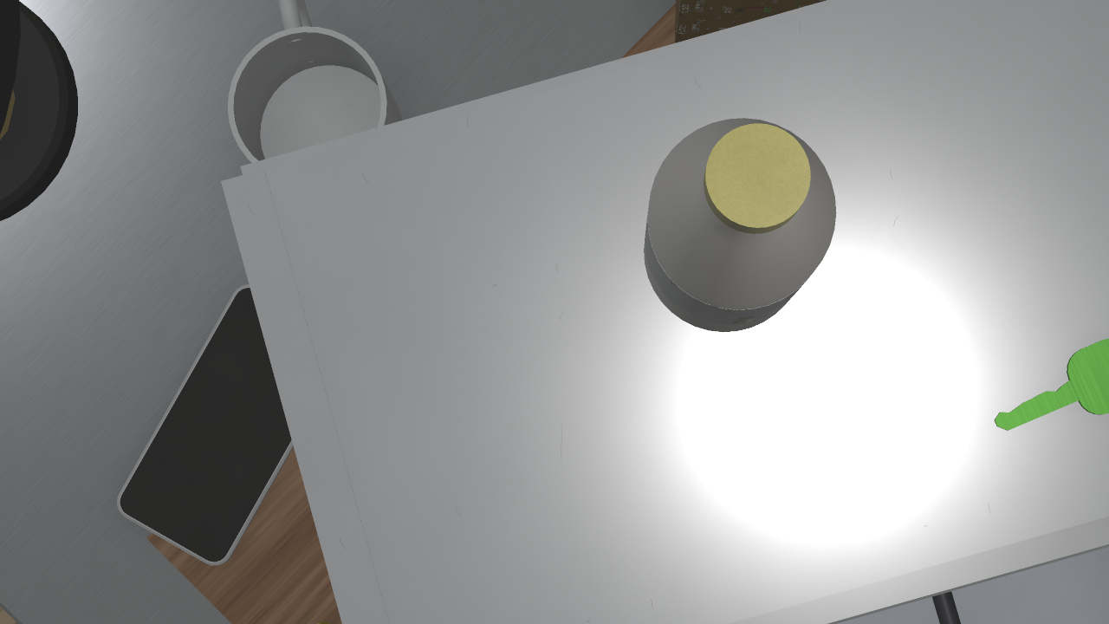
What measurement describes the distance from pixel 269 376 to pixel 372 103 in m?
0.161

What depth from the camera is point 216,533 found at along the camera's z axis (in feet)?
4.764

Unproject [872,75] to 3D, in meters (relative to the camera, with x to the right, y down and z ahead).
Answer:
(0.118, -0.088, 0.995)

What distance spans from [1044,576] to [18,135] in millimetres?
604

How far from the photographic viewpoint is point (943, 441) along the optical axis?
98.5 centimetres

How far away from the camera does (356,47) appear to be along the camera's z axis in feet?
4.491

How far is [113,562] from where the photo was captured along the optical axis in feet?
4.792

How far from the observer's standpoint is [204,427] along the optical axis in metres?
1.456

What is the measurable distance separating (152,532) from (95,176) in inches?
7.85

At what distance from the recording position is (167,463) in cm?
145.5

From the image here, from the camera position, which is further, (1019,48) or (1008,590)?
(1008,590)

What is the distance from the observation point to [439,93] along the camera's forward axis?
4.840 ft

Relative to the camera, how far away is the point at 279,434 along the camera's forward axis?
57.28 inches

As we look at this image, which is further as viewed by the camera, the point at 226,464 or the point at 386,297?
the point at 226,464

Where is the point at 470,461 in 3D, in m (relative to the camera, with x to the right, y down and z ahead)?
(-0.031, 0.055, 0.988)

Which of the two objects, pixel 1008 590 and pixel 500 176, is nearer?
pixel 500 176

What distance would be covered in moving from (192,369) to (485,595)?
1.674ft
